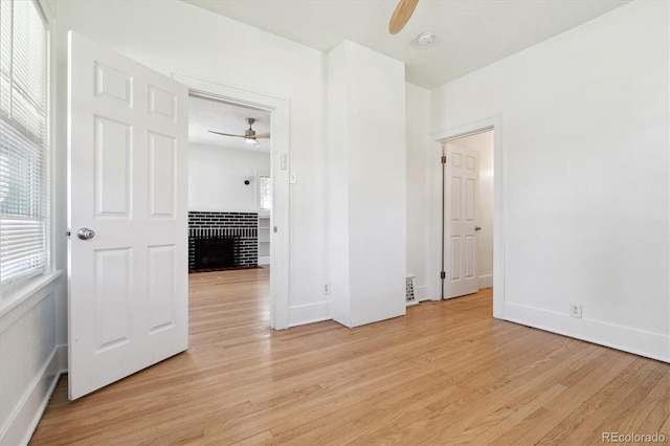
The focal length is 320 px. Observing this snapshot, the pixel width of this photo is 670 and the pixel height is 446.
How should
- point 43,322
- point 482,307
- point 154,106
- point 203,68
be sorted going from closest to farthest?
point 43,322, point 154,106, point 203,68, point 482,307

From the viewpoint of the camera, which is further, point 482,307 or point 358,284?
point 482,307

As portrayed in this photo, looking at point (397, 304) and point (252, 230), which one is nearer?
point (397, 304)

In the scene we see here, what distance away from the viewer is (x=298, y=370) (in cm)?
206

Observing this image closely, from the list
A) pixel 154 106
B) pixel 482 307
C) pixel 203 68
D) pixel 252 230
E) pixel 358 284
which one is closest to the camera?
pixel 154 106

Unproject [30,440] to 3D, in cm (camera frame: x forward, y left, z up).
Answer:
(138, 131, -94)

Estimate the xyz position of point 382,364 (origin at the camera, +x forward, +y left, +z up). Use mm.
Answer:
(2135, -318, -948)

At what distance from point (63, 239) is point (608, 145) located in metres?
3.95

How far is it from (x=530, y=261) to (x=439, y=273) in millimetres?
1119

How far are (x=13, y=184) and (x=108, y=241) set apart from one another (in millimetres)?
489

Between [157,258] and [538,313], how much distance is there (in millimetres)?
3195

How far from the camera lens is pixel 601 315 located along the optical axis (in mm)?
2521

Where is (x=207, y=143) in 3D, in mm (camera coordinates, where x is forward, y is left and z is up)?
(6547, 2608, 1620)

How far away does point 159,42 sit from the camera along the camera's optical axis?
2.33 metres

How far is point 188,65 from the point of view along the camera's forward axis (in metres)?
2.44

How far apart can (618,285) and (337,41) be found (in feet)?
10.1

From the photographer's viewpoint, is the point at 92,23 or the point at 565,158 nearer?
the point at 92,23

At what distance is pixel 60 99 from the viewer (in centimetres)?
201

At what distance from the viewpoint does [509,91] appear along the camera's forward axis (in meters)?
3.17

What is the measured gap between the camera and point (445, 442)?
138 centimetres

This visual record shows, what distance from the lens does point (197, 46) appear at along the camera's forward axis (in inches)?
97.6

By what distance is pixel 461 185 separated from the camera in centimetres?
412

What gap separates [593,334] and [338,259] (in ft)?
7.08
